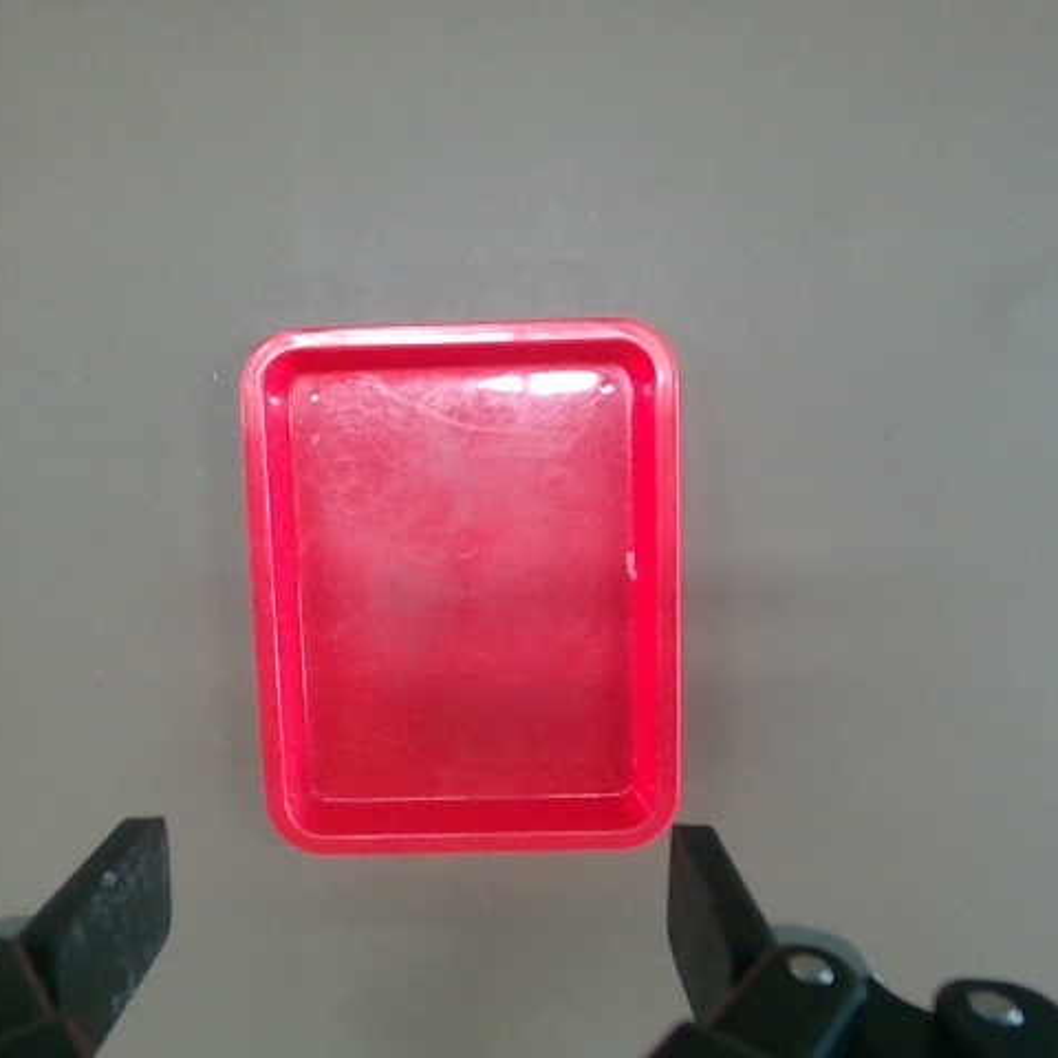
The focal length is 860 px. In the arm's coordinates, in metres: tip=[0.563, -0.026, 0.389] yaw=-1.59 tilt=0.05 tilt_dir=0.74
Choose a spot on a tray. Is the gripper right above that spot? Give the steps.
Tray: at (461, 587)
Spot straight below the gripper: (480, 573)
Error right in the image ~ -0.013 m
Error up in the image ~ -0.008 m
Image right, in the arm's axes = (cos(yaw), sin(yaw)) = (cos(-1.59), sin(-1.59)) = (-0.019, -1.000)
Image up, in the arm's axes = (-sin(yaw), cos(yaw)) = (1.000, -0.019)
Move = error right * image right + error up * image up = -0.013 * (-0.019, -1.000) + (-0.008) * (1.000, -0.019) = (-0.008, 0.013) m
Goal = tip + move = (0.563, -0.026) + (-0.008, 0.013) = (0.555, -0.013) m
Distance to move = sqrt((-0.008)**2 + 0.013**2) = 0.015 m
Lined up (within 0.02 m)? 0.015 < 0.02, so yes
